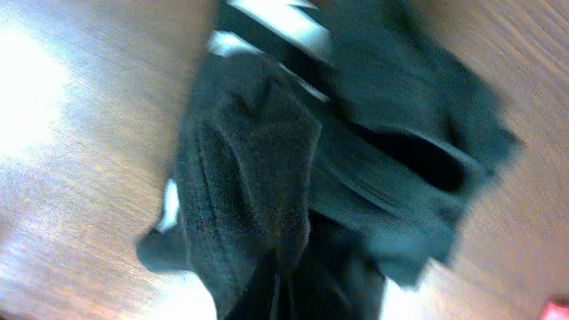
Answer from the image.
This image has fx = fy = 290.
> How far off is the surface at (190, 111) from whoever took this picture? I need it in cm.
Roughly 20.2 centimetres.
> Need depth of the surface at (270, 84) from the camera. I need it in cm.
Roughly 18.8 centimetres.
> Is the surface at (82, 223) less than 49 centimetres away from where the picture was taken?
Yes.
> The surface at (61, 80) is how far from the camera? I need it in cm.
Roughly 20.5 centimetres.
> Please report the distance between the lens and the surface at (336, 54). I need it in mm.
Roughly 193 millimetres.
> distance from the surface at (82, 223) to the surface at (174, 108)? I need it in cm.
Roughly 14.4 centimetres.
